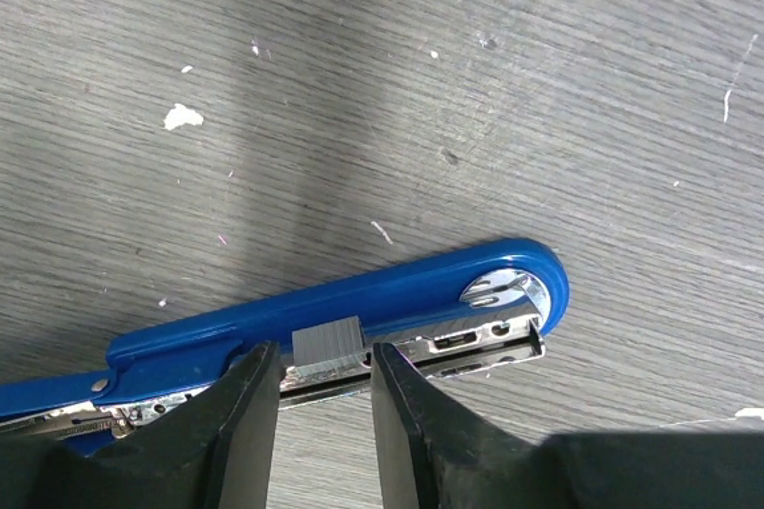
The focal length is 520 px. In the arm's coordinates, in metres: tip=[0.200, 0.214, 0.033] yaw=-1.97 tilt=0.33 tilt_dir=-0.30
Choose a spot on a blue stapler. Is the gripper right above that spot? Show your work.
Blue stapler: at (467, 311)
Where the gripper would land: (324, 350)
Error right in the image ~ 0.041 m
Error up in the image ~ 0.009 m
Image right, in the arm's axes = (cos(yaw), sin(yaw)) = (cos(-1.97), sin(-1.97)) = (-0.389, -0.921)
Image up, in the arm's axes = (-sin(yaw), cos(yaw)) = (0.921, -0.389)
Move = error right * image right + error up * image up = 0.041 * (-0.389, -0.921) + 0.009 * (0.921, -0.389) = (-0.008, -0.041) m
Goal = tip + move = (0.200, 0.214) + (-0.008, -0.041) = (0.192, 0.173) m
Distance to move = sqrt((-0.008)**2 + (-0.041)**2) = 0.042 m
Lined up (within 0.02 m)? 0.042 >= 0.02, so no
